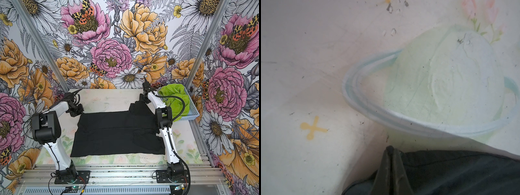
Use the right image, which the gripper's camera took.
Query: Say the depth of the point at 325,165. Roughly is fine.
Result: Approximately 0.12 m.
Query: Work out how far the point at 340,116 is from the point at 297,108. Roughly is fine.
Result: Approximately 0.04 m.
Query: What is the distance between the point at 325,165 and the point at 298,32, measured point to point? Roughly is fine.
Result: Approximately 0.13 m.
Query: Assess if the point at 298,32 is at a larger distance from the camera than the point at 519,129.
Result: No.
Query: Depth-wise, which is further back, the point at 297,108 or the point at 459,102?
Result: The point at 459,102.
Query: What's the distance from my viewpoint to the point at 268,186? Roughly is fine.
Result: Approximately 0.11 m.
